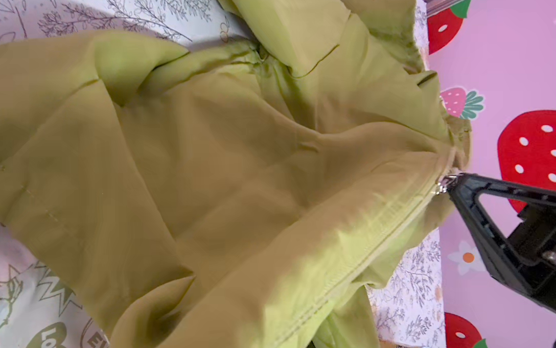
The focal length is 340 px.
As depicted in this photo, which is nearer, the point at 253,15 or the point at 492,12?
the point at 253,15

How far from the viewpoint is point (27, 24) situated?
195 millimetres

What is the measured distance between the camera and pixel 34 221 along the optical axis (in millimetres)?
134

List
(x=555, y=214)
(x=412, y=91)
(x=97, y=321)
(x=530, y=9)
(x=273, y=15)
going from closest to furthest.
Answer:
(x=97, y=321) < (x=555, y=214) < (x=273, y=15) < (x=412, y=91) < (x=530, y=9)

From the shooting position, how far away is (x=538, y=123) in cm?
68.1

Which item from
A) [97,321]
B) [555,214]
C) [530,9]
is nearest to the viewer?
[97,321]

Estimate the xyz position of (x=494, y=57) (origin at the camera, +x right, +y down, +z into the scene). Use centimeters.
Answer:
(36.9, -18.2, 73.3)

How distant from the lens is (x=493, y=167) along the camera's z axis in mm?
708

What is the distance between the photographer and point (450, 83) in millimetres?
772

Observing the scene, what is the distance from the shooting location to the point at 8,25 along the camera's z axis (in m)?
0.19

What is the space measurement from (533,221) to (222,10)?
0.28 m

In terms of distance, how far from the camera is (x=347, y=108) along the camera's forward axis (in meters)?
0.35

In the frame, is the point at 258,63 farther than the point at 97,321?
Yes

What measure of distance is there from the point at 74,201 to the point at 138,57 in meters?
0.11

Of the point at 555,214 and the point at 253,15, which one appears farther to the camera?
the point at 253,15

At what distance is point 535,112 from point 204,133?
0.64 m

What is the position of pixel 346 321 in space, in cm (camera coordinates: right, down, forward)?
(5.6, 11.7, 28.8)

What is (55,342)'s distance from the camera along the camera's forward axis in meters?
0.15

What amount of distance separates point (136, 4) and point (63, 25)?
0.200ft

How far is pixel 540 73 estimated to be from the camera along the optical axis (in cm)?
68.9

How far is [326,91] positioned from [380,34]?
0.12m

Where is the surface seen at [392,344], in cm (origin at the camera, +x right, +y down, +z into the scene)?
(14.1, 20.3, 43.9)

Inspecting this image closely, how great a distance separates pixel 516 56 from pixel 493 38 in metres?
0.05
